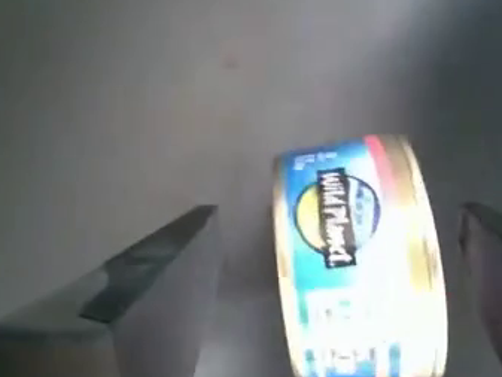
relative position of the can at (358, 251) wrt fingertips in gripper coords
In cm, please. right by 0.4 cm / down by 1.4 cm / forward by 1.0 cm
